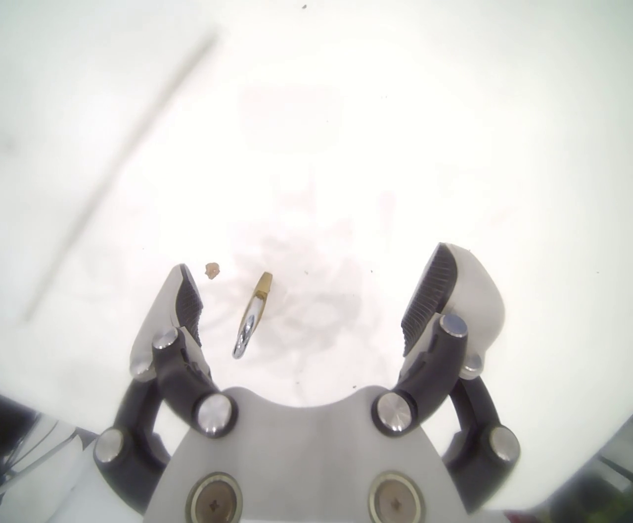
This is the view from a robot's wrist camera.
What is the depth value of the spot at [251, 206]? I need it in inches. 6.9 inches
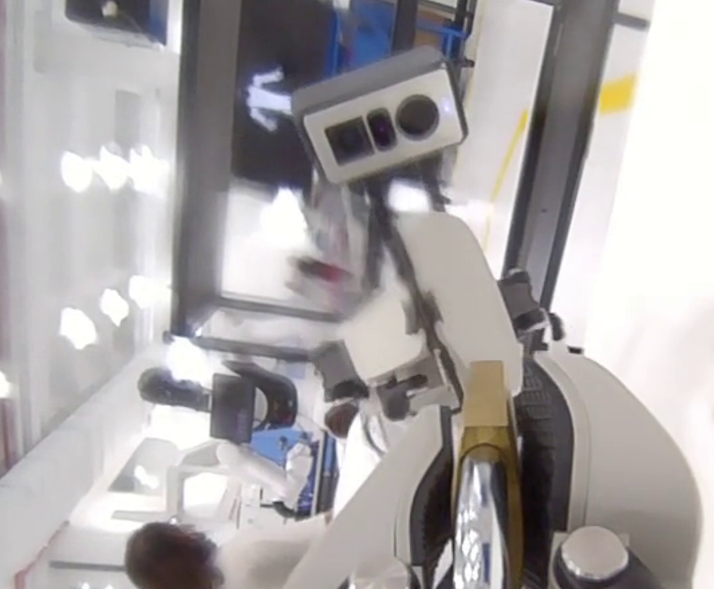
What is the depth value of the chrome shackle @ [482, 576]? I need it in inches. 3.5 inches
